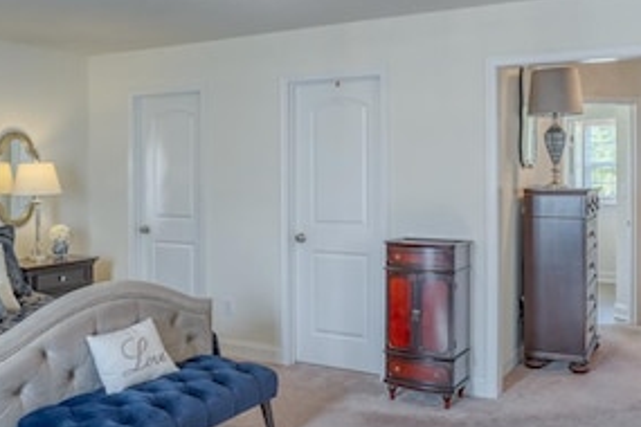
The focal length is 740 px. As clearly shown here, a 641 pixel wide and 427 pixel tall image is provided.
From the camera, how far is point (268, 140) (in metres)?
5.35

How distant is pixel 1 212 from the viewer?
524 cm

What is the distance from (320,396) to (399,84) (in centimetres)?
206

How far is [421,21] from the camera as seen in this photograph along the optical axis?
4.78 m

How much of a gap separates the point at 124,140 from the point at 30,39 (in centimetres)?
113

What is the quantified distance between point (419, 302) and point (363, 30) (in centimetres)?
185

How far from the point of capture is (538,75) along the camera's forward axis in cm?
563

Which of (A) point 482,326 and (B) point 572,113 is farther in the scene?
(B) point 572,113

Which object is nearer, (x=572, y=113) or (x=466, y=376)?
(x=466, y=376)

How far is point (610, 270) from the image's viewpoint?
349 inches

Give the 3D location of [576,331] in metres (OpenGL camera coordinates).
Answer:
(1.74, -0.80, -5.37)

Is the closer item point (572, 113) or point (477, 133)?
point (477, 133)

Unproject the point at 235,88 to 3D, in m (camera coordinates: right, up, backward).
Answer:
(-0.65, 0.94, -5.46)

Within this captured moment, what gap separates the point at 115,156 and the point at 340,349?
7.99 ft

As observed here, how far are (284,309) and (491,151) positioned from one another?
184 centimetres

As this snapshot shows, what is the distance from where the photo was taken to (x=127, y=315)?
3453mm

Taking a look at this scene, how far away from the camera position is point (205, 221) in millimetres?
5654

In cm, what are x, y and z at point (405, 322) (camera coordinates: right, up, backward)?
(49, -65, -455)

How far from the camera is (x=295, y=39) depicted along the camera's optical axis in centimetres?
521

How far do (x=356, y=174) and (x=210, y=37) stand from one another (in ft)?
4.85

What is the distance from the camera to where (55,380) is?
3.04 metres
